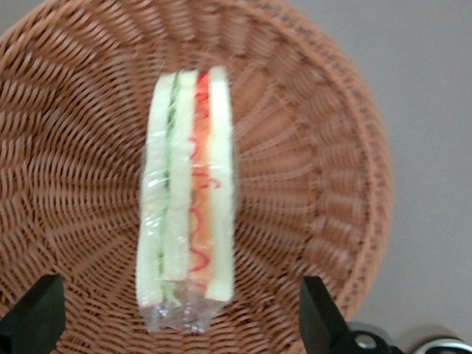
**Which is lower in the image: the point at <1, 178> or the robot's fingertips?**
the robot's fingertips

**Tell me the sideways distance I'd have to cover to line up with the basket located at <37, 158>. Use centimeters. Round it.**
12 cm left

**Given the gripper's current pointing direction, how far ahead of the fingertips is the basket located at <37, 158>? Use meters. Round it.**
0.15 m

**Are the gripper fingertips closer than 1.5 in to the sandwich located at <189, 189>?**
nope

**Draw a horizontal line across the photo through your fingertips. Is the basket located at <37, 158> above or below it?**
above

